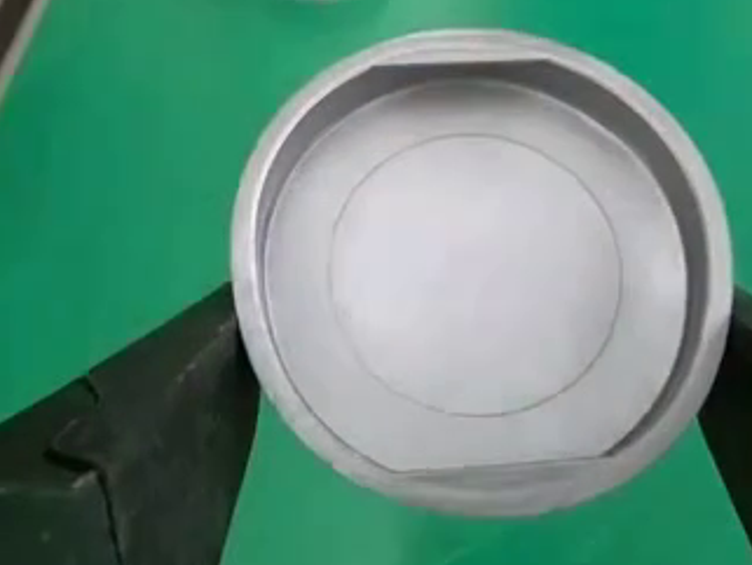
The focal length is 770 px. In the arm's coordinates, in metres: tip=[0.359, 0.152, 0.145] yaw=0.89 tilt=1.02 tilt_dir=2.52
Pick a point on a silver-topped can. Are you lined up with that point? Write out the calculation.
Silver-topped can: at (479, 263)
Spot straight below the gripper: (497, 329)
Gap right in the picture ≈ -0.003 m
Gap up in the picture ≈ 0.002 m
Picture right, in the arm's axes = (cos(yaw), sin(yaw)) = (cos(0.89), sin(0.89)) = (0.629, 0.777)
Picture up, in the arm's axes = (-sin(yaw), cos(yaw)) = (-0.777, 0.629)
Move = gap right × picture right + gap up × picture up = -0.003 × (0.629, 0.777) + 0.002 × (-0.777, 0.629) = (-0.003, -0.001) m
New position = tip + move = (0.359, 0.152) + (-0.003, -0.001) = (0.356, 0.151) m
Distance to move = √((-0.003)² + (-0.001)²) = 0.003 m
Lined up (within 0.02 m)? 0.003 < 0.02, so yes
